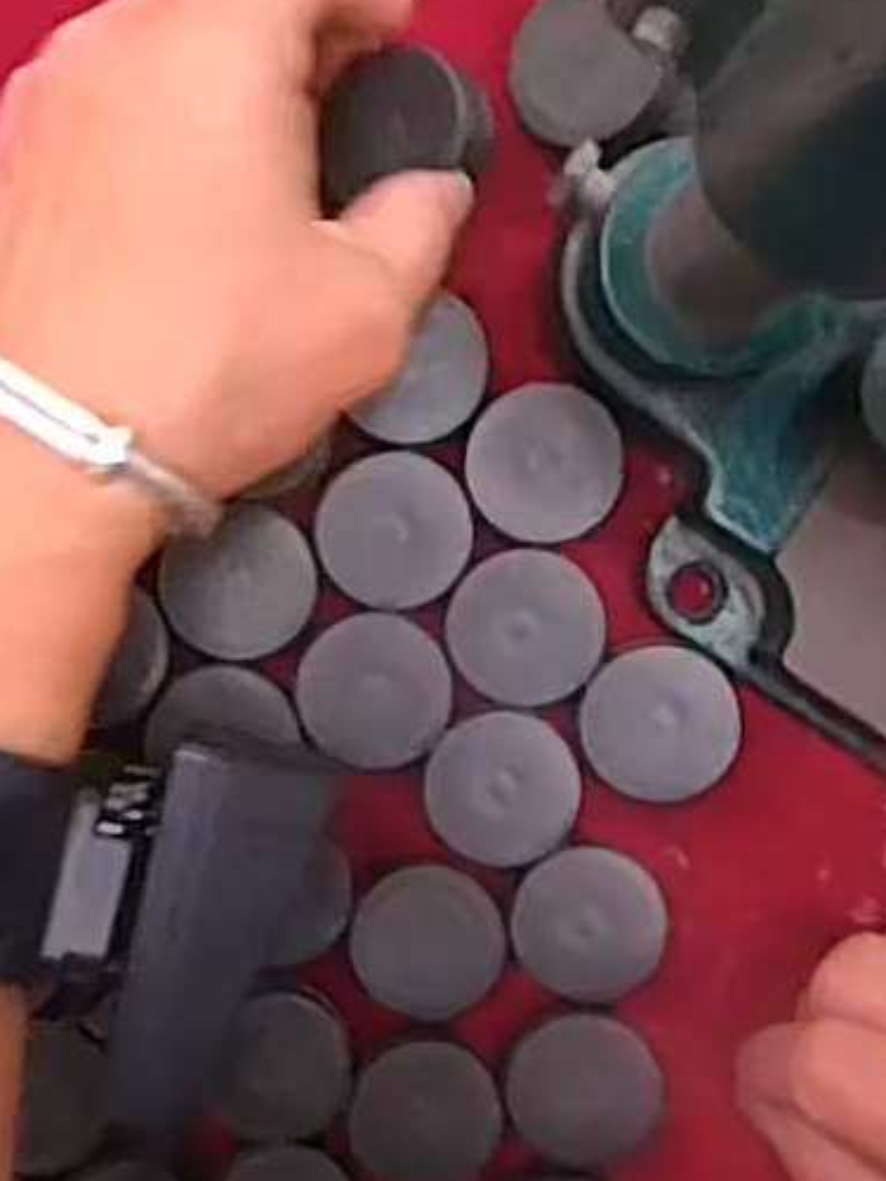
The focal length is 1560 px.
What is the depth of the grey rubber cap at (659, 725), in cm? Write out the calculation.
Edge pixels: (576, 725), (742, 725)
Real span ≈ 3.5 cm
Span in pixels = 742 − 576 = 166 px
Distance from the camera = focal length × real span ÷ span in pixels = 1560 × 3.5 ÷ 166 = 32.9 cm
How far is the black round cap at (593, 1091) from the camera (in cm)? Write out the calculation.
Edge pixels: (503, 1091), (664, 1091)
Real span ≈ 3.5 cm
Span in pixels = 664 − 503 = 161 px
Distance from the camera = focal length × real span ÷ span in pixels = 1560 × 3.5 ÷ 161 = 33.9 cm
